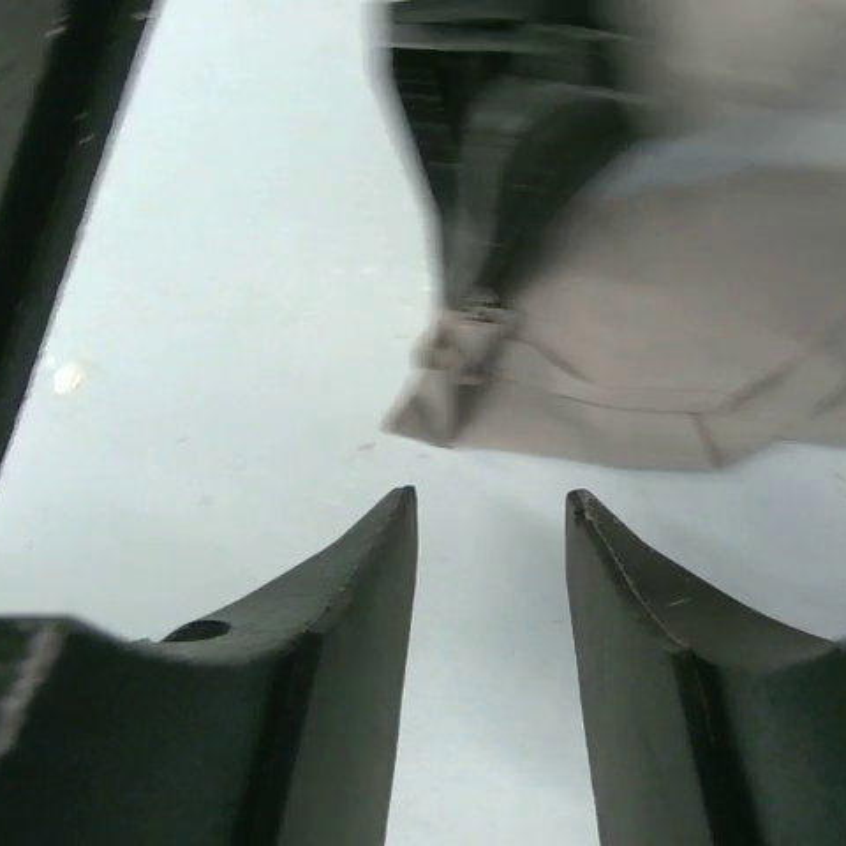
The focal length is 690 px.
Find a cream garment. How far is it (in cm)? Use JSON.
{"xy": [700, 325], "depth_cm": 22.1}
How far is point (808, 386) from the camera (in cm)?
21.6
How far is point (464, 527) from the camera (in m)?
0.235
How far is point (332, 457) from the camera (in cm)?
24.2
